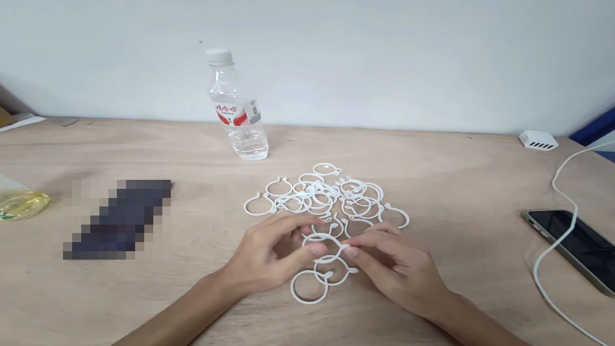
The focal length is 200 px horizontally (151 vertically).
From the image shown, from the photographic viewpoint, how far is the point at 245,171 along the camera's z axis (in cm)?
39.5

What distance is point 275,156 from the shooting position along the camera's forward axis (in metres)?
0.44

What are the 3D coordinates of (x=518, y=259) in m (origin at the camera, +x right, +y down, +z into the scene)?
(0.286, 0.155, 0.253)

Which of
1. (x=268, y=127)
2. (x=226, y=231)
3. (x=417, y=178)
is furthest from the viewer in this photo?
(x=268, y=127)

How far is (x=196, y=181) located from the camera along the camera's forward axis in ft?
1.22

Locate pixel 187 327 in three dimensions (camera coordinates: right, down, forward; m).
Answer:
(-0.105, 0.180, 0.161)

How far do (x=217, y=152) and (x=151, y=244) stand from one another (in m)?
0.27

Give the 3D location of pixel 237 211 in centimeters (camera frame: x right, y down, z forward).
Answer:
(-11.2, 8.1, 31.5)

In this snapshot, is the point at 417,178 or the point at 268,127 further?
the point at 268,127

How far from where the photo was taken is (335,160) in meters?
0.43

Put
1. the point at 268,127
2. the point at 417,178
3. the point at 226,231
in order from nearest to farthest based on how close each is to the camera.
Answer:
the point at 226,231 < the point at 417,178 < the point at 268,127

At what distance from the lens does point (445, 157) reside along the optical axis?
0.45 m

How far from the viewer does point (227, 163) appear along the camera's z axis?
1.385 feet

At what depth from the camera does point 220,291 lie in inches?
7.11

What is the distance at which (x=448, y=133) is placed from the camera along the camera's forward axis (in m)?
0.55

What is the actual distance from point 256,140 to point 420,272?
371 millimetres

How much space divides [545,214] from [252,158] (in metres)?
0.54

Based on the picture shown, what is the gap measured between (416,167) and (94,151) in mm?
698

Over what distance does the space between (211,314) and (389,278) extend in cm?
17.2

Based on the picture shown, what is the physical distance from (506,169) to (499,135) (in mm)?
196

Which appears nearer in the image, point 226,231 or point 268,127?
point 226,231

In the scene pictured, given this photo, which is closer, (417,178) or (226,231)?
(226,231)

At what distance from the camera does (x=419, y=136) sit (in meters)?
0.53
